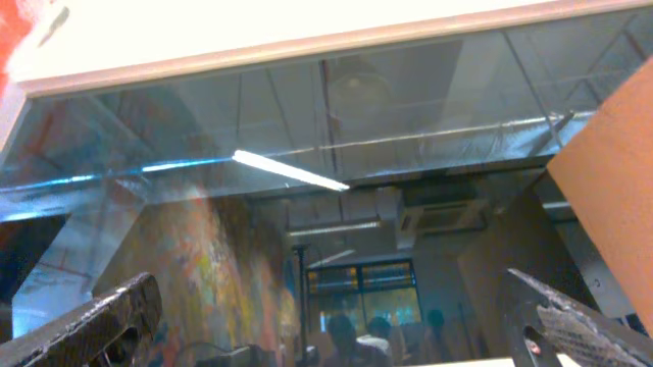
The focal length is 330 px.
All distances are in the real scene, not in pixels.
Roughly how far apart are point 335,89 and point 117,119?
0.408 m

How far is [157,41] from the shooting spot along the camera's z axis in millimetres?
582

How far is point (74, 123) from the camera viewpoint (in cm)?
59.5

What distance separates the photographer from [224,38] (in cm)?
57.5

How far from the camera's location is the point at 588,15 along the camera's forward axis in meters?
0.564

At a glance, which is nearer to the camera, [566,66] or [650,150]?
[650,150]

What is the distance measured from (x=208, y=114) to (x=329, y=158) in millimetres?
254

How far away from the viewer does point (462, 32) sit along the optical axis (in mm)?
576

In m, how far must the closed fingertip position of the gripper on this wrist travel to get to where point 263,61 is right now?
0.557

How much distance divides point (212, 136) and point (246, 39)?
0.647ft

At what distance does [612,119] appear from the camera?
536mm

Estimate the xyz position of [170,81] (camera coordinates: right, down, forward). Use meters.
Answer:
(-0.272, -0.180, 0.586)

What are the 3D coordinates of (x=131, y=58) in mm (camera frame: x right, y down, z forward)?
(-333, -214, 569)

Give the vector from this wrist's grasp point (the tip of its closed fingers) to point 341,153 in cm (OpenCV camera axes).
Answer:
(3.7, -9.5, 60.2)

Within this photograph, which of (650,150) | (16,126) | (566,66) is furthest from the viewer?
(566,66)

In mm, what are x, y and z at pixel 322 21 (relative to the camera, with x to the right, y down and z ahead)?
(-1, -279, 573)

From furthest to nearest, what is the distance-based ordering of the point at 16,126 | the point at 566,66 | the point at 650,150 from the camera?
the point at 566,66, the point at 16,126, the point at 650,150

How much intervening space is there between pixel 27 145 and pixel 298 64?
499 millimetres

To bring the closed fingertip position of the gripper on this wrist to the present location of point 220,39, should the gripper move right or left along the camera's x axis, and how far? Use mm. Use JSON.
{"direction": "left", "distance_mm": 179}

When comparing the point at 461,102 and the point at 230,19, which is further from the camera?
the point at 461,102

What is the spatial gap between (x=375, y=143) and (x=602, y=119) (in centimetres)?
38.7

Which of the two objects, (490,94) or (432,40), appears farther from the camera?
(490,94)

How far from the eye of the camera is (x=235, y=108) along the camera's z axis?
2.056ft

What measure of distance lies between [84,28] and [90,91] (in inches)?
5.20

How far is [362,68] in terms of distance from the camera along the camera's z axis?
23.78 inches

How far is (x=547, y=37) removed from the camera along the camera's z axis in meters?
0.580
